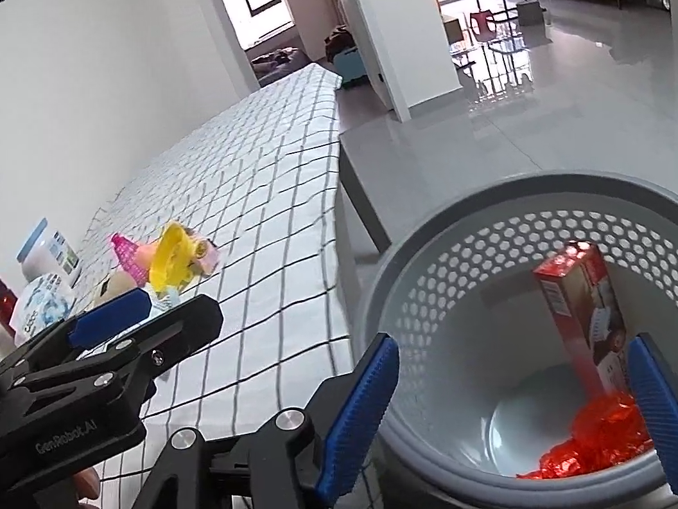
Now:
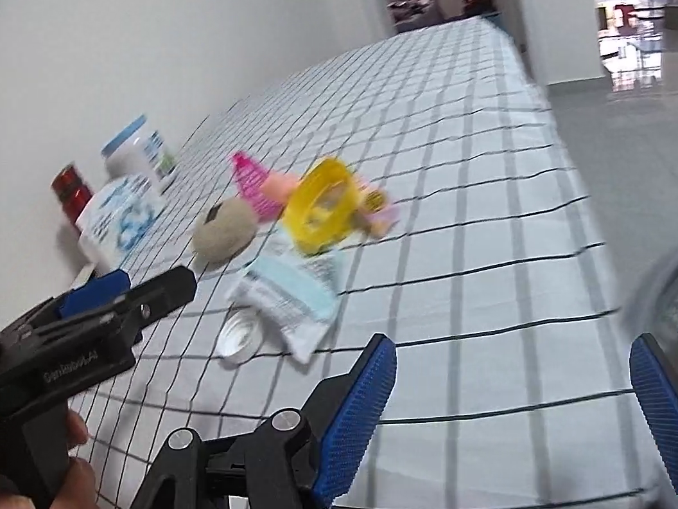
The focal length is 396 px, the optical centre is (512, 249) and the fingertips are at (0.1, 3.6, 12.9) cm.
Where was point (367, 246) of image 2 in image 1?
[200, 285]
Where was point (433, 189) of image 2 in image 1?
[244, 229]
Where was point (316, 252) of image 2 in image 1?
[167, 298]
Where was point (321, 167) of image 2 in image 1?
[168, 231]
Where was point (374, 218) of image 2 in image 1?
[202, 262]
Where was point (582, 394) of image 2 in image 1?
[306, 346]
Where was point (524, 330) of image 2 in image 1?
[280, 313]
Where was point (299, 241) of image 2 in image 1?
[157, 293]
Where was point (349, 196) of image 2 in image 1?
[185, 249]
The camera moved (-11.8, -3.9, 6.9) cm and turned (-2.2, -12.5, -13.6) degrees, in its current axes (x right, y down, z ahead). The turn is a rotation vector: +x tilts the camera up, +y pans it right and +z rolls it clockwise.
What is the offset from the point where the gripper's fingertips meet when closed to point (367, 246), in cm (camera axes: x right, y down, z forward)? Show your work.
Same point in image 1: (200, 285)
Lens distortion: too large to triangulate
Depth: about 27.9 cm
Right of the camera: about -10.7 cm
Down from the camera: about -0.2 cm
From the fingertips = (right, down, depth) - fingertips = (-10.7, -0.2, 27.9) - (0.1, 3.6, 12.9) = (-10.8, -3.8, 15.0) cm
Would closing now pinch that exact spot? no
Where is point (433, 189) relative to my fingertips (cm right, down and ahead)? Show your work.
Same point in image 1: (244, 229)
Lens distortion: too large to triangulate
Depth: about 31.9 cm
Right of the camera: about -6.5 cm
Down from the camera: about -5.0 cm
From the fingertips = (right, down, depth) - fingertips = (-6.5, -5.0, 31.9) - (0.1, 3.6, 12.9) = (-6.6, -8.6, 19.0) cm
Would closing now pinch that exact spot? no
